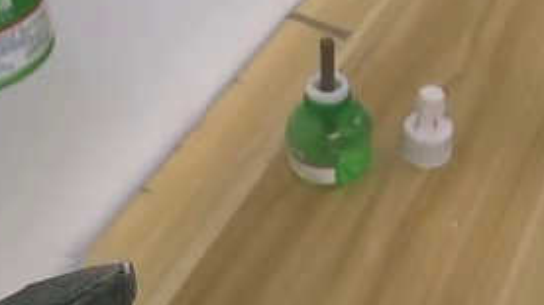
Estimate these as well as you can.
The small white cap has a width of 2.5 centimeters.
